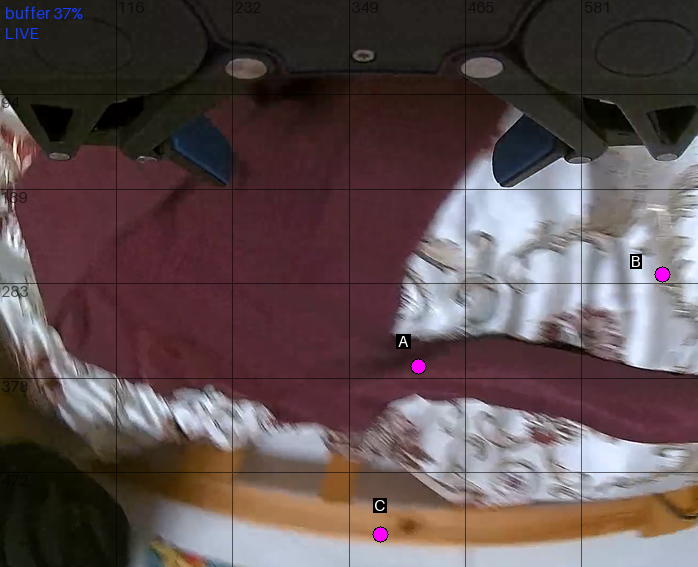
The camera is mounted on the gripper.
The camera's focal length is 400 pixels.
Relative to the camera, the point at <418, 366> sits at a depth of 381 mm.
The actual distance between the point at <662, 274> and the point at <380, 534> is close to 484 mm.
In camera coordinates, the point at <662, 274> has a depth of 223 mm.
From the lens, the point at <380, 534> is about 490 mm away.
